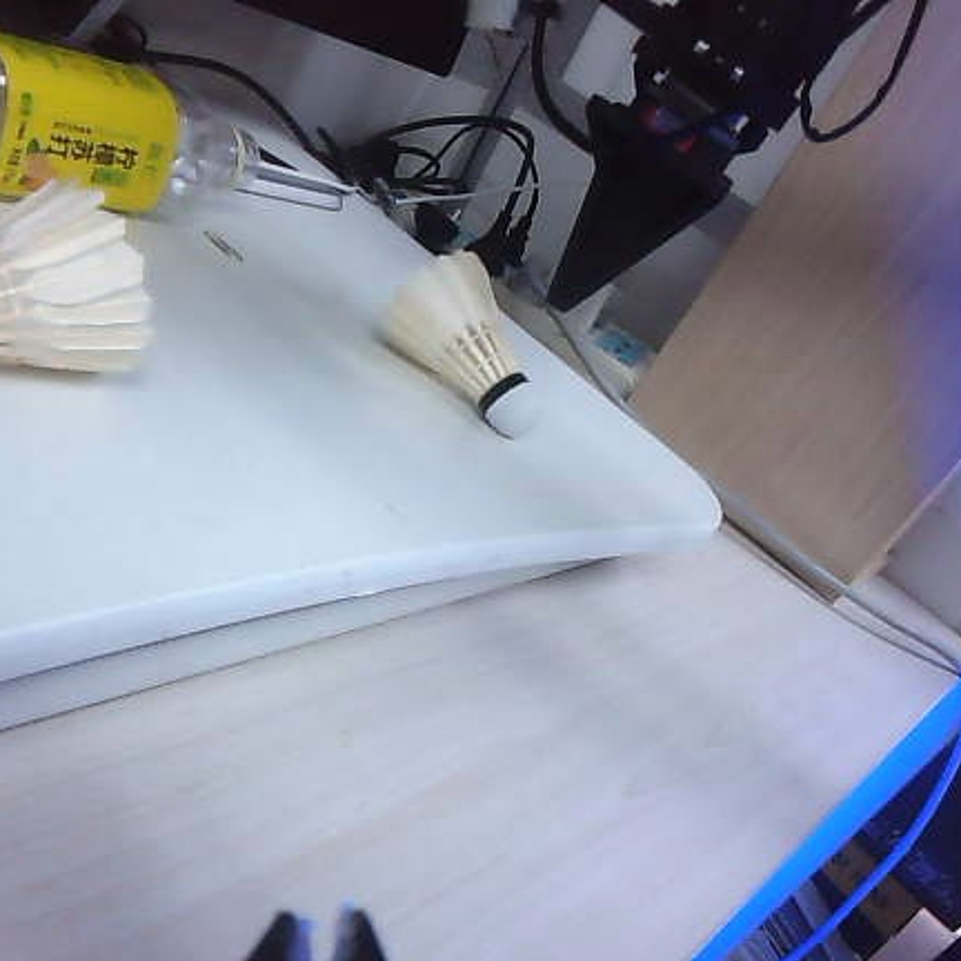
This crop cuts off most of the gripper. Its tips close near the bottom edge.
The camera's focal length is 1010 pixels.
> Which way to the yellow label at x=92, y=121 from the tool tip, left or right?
Left.
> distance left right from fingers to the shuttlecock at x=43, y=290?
Left 10.8 cm.
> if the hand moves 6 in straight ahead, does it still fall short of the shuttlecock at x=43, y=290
Yes.
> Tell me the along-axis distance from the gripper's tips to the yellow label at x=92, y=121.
38.7 cm.
